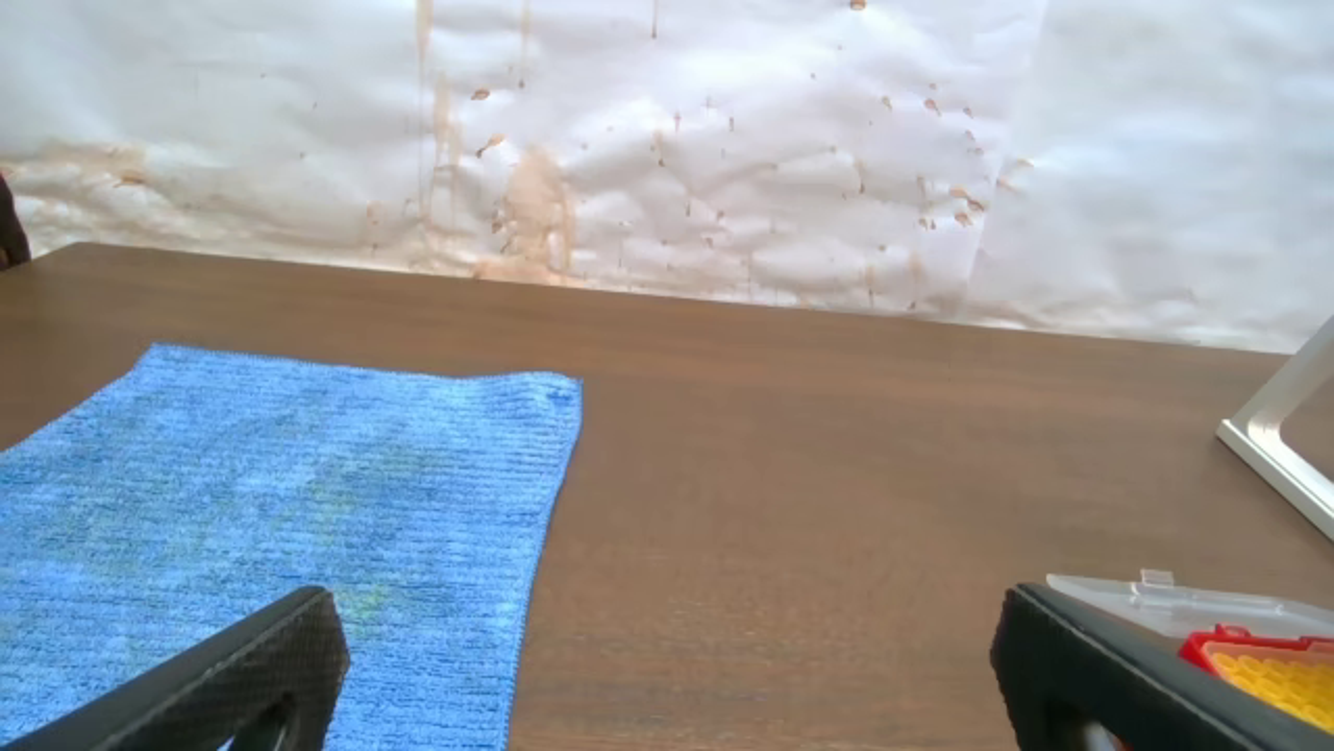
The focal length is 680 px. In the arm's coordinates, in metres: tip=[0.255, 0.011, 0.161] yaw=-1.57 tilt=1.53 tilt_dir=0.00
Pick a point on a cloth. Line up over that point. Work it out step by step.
Cloth: pixel (246, 476)
Where the gripper would land: below the picture
Error right in the picture ≈ -0.217 m
Error up in the picture ≈ 0.206 m
Picture right, in the arm's axes = (cos(yaw), sin(yaw)) = (cos(-1.57), sin(-1.57)) = (0.001, -1.000)
Picture up, in the arm's axes = (-sin(yaw), cos(yaw)) = (1.000, 0.001)
Move = error right × picture right + error up × picture up = -0.217 × (0.001, -1.000) + 0.206 × (1.000, 0.001) = (0.206, 0.217) m
Target = tip + move = (0.255, 0.011) + (0.206, 0.217) = (0.461, 0.228) m
Distance to move = √(0.206² + 0.217²) = 0.299 m
Lined up already (within 0.02 m)? 0.299 ≥ 0.02, so no
